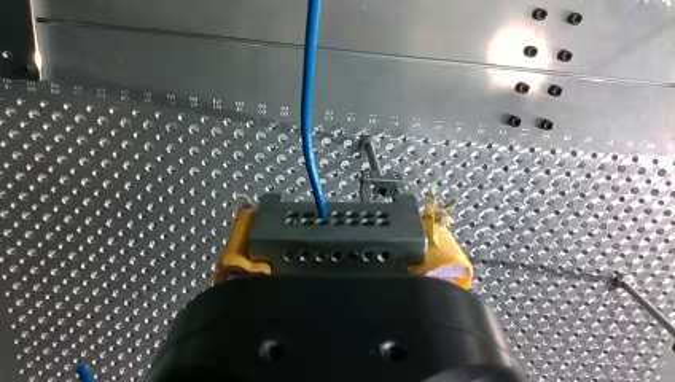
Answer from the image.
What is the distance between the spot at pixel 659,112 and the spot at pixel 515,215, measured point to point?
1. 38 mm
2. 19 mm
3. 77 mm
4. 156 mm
4. 156 mm
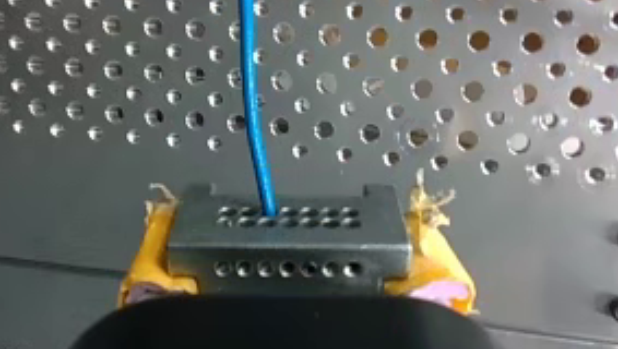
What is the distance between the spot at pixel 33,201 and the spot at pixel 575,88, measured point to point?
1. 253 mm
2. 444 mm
1. 253 mm
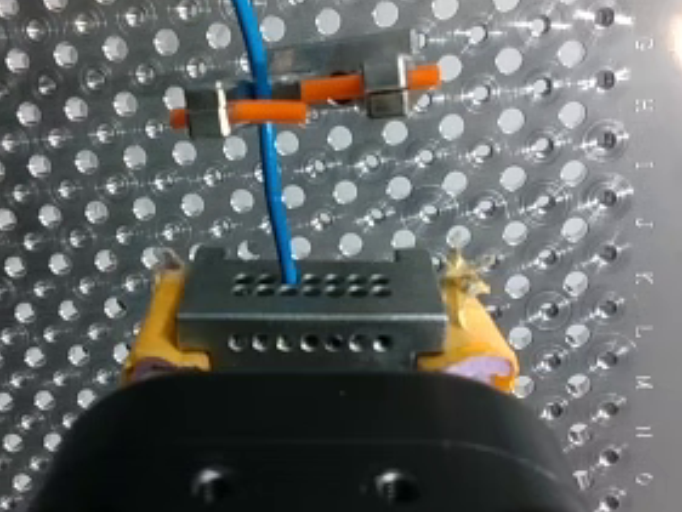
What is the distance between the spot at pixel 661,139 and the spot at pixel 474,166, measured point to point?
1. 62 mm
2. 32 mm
1. 62 mm
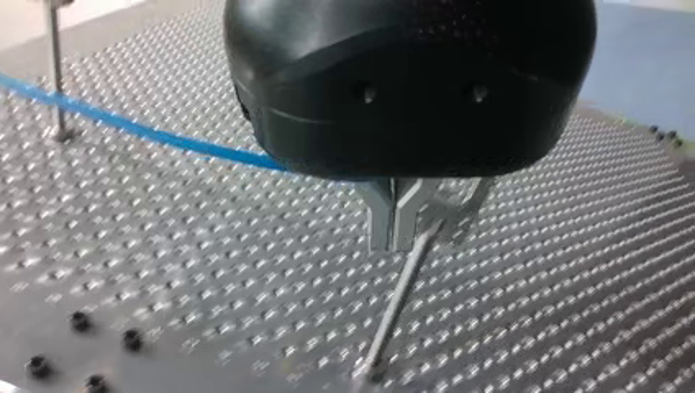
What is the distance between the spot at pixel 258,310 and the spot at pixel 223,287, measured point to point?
28 mm
